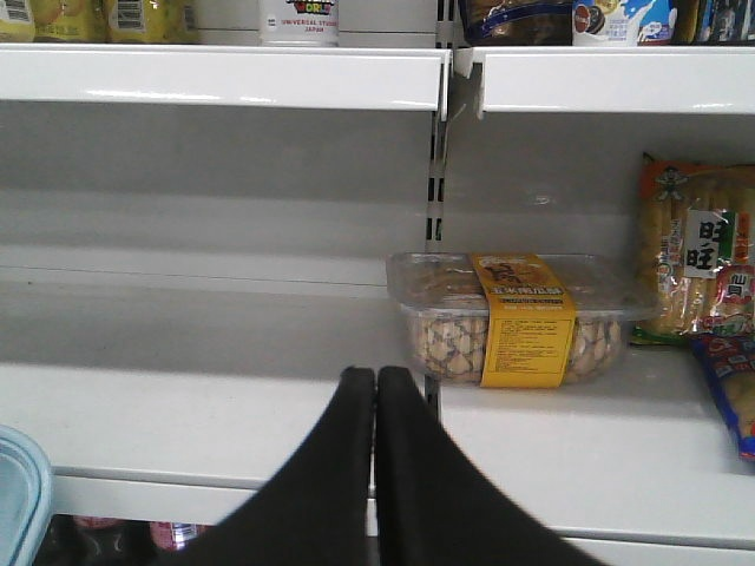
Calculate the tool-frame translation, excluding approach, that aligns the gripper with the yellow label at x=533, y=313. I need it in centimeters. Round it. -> 14 cm to the right, then 15 cm down
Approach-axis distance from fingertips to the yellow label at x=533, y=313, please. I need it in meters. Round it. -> 0.35 m
